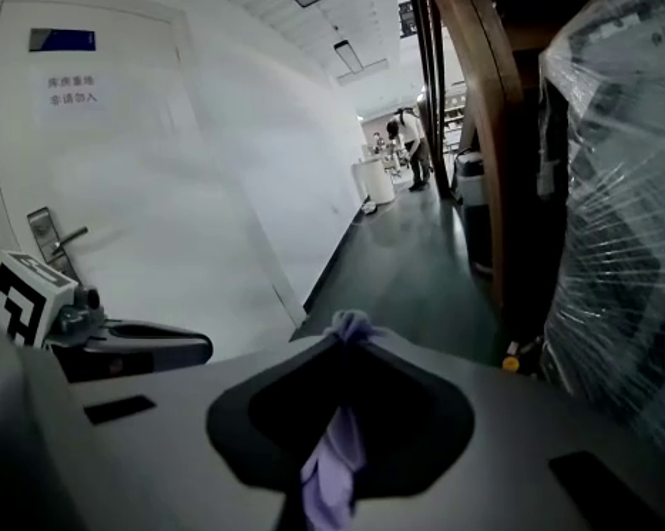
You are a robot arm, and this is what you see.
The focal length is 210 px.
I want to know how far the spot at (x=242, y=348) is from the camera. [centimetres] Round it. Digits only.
102
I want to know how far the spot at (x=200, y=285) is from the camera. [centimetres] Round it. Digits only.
86
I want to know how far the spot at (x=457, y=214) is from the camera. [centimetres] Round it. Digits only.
198
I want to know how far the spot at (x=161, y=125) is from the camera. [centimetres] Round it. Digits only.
68
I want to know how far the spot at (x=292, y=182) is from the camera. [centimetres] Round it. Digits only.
160
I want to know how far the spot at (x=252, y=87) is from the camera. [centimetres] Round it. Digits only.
121
